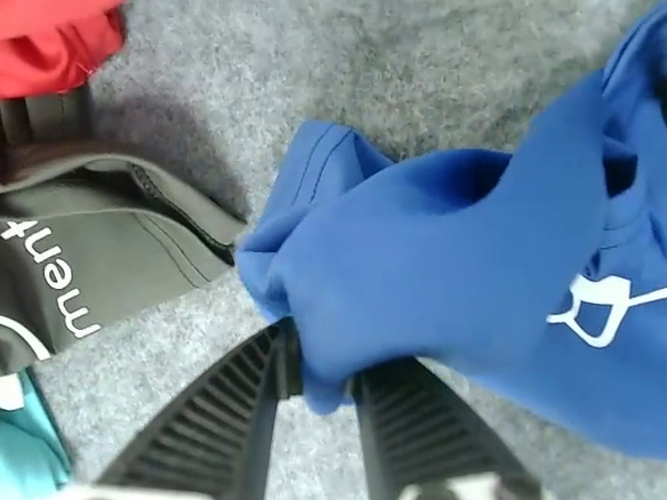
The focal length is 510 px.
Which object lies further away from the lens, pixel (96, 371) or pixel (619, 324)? pixel (96, 371)
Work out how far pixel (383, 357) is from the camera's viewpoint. 0.115 m
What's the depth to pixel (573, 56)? 0.193 m
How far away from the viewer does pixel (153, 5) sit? 0.206 m
